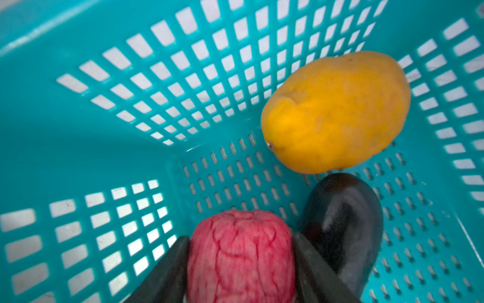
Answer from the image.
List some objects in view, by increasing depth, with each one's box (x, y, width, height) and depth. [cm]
1. dark purple eggplant: [299, 173, 84, 124]; 9.8 cm
2. teal plastic basket: [0, 0, 484, 303]; 9.9 cm

